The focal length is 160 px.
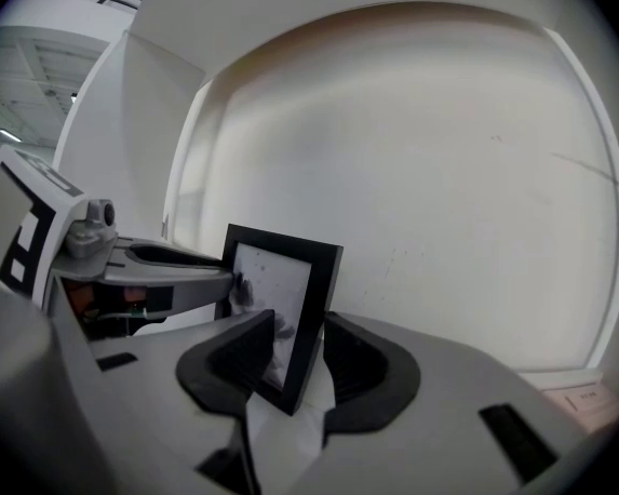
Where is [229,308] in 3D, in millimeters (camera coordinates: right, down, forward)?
(-79, 62, 148)

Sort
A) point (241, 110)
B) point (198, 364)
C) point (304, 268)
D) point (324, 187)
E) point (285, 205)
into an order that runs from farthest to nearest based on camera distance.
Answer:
point (241, 110), point (285, 205), point (324, 187), point (304, 268), point (198, 364)

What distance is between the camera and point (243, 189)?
25.9 centimetres

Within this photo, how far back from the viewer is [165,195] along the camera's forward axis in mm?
257

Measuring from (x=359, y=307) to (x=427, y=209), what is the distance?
11.3 centimetres

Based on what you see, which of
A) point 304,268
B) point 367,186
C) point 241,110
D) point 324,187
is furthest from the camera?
point 241,110

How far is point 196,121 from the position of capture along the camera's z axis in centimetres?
44.6

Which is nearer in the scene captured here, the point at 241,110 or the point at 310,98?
the point at 310,98

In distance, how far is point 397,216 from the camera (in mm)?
140

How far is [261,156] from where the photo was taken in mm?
237

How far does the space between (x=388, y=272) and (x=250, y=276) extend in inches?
4.96

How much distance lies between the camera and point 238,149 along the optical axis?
0.275m

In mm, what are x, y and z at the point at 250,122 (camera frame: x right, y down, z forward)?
(-117, -249, 260)

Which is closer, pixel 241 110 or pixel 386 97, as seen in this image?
pixel 386 97

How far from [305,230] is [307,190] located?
50 millimetres

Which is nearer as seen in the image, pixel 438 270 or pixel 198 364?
pixel 198 364

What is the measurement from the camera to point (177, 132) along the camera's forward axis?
0.235 m

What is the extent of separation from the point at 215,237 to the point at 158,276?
24.9cm

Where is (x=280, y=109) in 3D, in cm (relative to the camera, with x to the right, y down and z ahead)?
(-4.7, -23.2, 21.8)

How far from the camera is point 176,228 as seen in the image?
0.471 m

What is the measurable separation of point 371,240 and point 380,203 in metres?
0.037

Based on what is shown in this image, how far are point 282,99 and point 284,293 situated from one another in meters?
0.306

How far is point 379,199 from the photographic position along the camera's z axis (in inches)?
5.84
